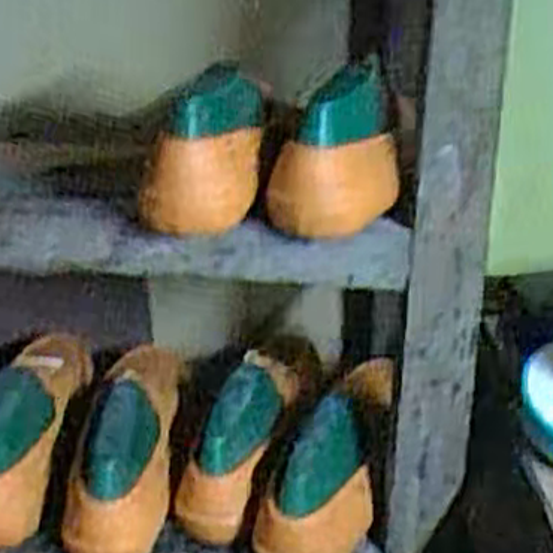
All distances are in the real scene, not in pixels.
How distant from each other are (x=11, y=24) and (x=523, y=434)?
61.5 cm

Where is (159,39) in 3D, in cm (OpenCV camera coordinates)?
(-10.7, -21.7, 97.0)

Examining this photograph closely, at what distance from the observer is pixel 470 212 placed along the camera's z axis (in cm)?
70.6

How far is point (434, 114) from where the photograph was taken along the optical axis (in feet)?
2.299

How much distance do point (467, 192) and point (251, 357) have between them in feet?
1.029

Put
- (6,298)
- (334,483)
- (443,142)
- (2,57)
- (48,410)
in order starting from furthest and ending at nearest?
(6,298), (2,57), (48,410), (334,483), (443,142)

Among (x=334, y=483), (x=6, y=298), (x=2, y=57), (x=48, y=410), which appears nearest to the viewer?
(x=334, y=483)

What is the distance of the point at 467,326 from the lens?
77.0cm

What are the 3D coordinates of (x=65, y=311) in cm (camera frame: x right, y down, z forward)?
(-24.1, 4.0, 121.8)

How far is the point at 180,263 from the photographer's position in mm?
748

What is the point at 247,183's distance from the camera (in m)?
0.707

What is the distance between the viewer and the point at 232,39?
36.67 inches

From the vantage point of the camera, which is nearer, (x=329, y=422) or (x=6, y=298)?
(x=329, y=422)

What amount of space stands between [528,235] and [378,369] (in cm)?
18.0

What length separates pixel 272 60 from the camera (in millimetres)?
944

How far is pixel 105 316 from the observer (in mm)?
1230

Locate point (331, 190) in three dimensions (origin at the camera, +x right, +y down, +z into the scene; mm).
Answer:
(35, -55, 686)

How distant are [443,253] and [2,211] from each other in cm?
30.9

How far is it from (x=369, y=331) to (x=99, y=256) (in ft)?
1.475

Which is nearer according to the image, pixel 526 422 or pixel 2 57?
pixel 526 422

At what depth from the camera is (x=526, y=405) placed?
0.745 m

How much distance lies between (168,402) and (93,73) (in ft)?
1.048
